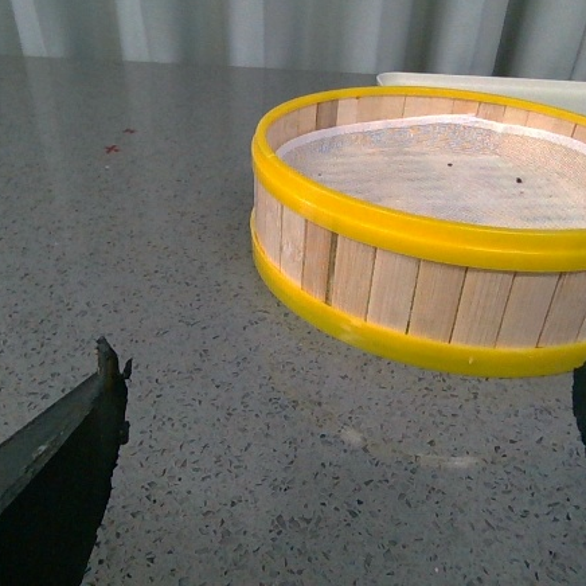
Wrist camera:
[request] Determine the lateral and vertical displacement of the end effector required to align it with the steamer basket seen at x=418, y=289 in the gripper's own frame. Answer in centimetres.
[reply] You'd move 3.8 centimetres to the right and 4.0 centimetres down.
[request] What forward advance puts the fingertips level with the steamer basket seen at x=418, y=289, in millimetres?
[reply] The steamer basket seen at x=418, y=289: 97 millimetres.
